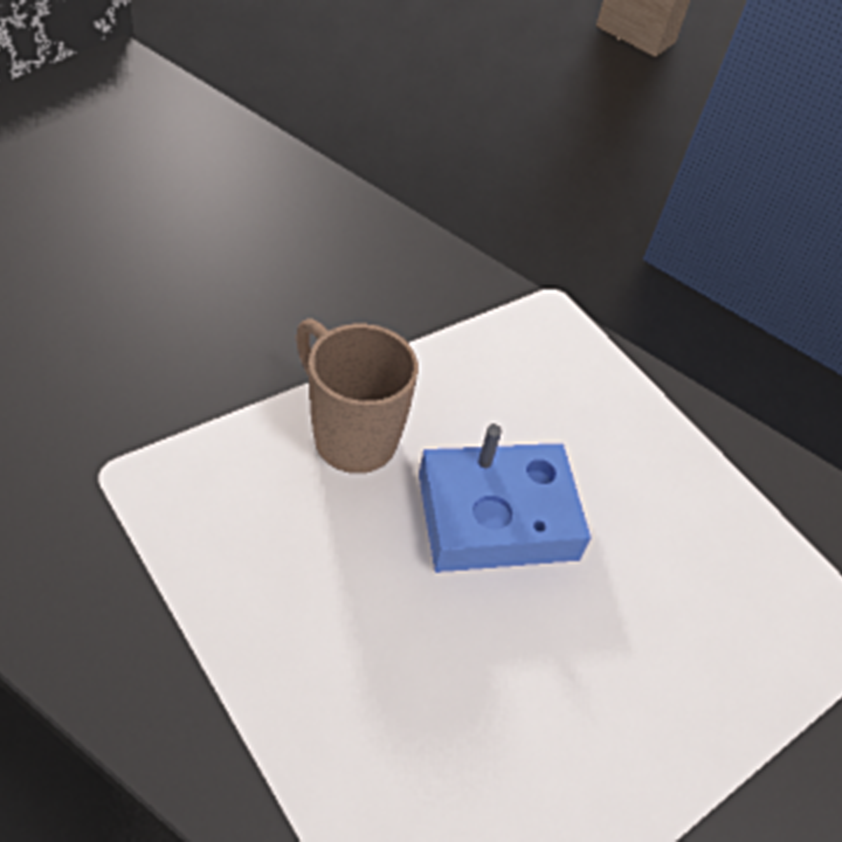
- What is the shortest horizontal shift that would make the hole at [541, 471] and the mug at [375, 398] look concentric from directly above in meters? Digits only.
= 0.144
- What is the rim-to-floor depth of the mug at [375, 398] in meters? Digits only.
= 0.087
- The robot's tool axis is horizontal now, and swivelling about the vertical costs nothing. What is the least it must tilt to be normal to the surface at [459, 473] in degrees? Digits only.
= 90
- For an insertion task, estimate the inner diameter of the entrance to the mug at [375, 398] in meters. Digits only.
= 0.070
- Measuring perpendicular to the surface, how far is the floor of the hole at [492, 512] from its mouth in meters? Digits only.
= 0.007
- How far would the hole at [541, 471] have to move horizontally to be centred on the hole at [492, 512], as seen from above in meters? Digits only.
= 0.055
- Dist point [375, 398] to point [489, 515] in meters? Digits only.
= 0.138
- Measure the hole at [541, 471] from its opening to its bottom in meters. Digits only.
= 0.015
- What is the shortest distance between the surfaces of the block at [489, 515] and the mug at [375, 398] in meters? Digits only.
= 0.020
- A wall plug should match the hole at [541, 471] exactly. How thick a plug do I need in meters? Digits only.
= 0.023
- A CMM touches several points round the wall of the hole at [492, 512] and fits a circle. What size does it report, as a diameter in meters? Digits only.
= 0.029
